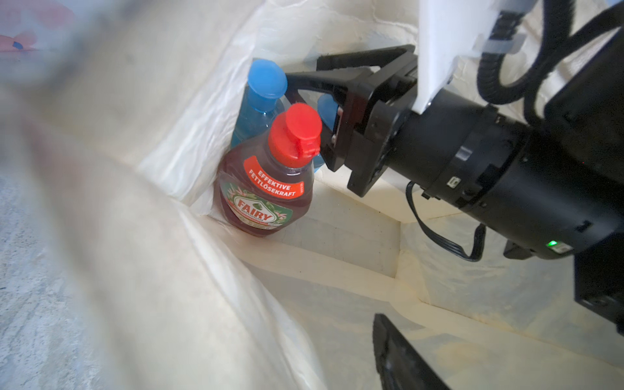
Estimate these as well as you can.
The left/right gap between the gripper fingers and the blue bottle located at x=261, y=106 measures 3.7 centimetres to the left.
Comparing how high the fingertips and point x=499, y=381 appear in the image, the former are higher.
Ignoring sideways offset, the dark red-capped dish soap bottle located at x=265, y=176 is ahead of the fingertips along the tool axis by 7.4 centimetres.
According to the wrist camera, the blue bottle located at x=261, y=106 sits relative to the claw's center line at 7.1 centimetres up.
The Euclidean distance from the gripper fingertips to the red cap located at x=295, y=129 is 8.6 centimetres.
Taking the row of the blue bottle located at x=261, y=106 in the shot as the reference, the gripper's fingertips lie below it.
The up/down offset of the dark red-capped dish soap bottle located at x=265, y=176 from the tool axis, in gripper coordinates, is 3.5 centimetres up.
